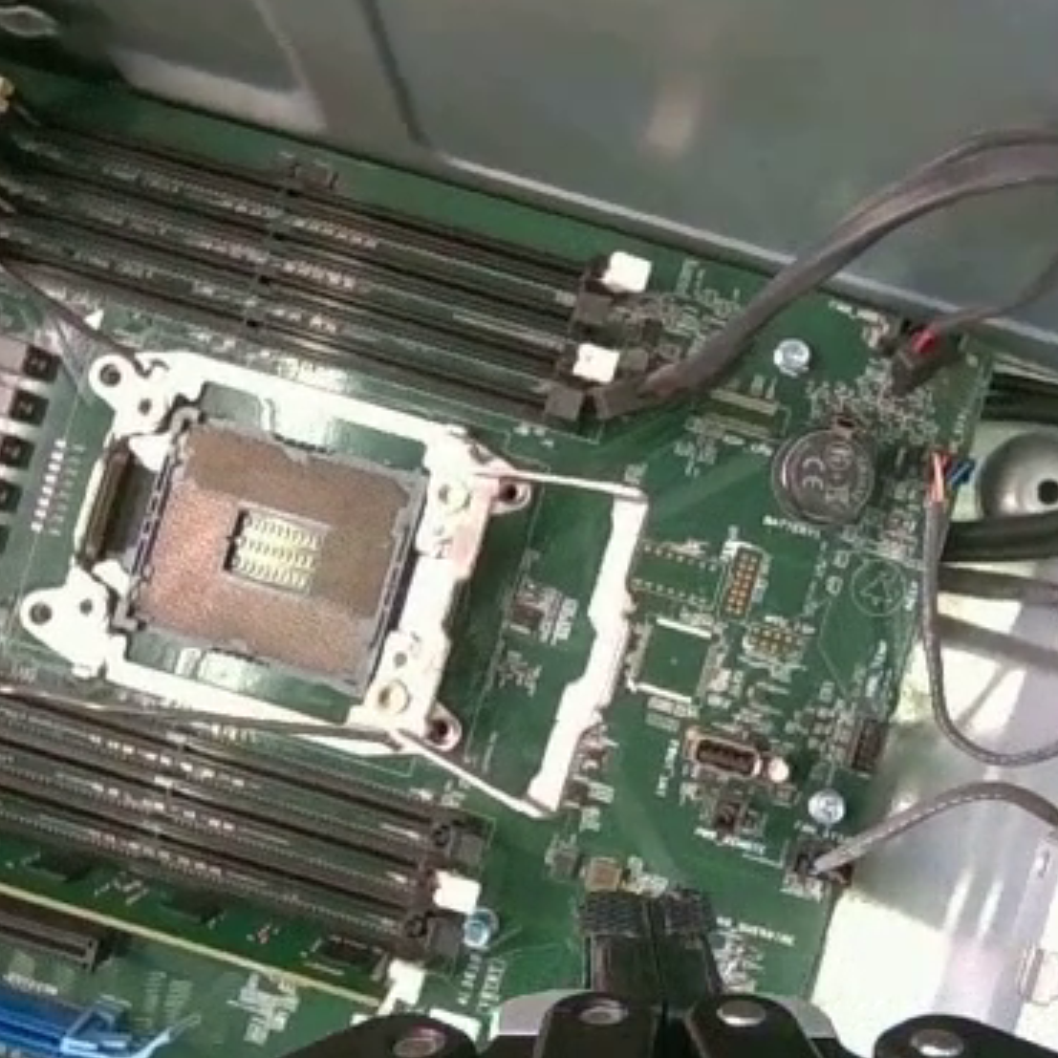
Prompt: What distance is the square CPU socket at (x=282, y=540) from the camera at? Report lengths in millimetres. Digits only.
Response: 253

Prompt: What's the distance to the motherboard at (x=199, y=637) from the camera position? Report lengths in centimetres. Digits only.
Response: 25.2

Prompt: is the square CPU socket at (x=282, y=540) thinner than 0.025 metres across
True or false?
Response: False

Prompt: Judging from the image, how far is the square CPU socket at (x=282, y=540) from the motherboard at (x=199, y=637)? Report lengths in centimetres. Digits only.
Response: 2.9

